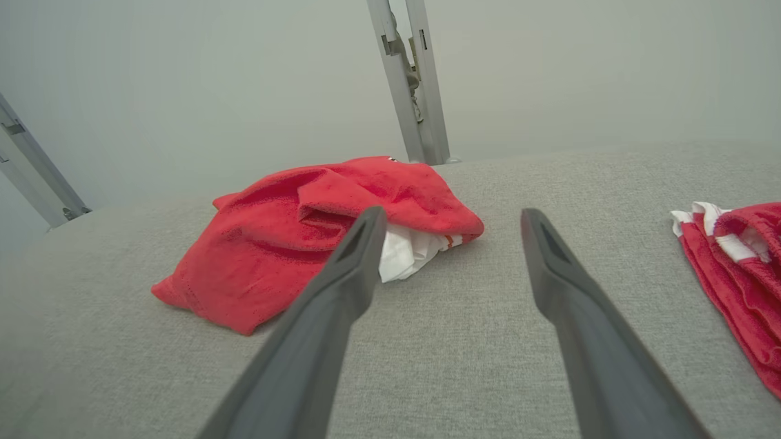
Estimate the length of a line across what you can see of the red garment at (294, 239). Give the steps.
True size ~ 25.0 cm
Edge pixels: (158, 297), (441, 178)
Size in the image = sqrt((441 - 158)**2 + (297 - 178)**2) = 307 px
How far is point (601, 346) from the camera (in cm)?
6.5
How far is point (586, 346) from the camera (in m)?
0.067
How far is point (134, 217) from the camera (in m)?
0.467
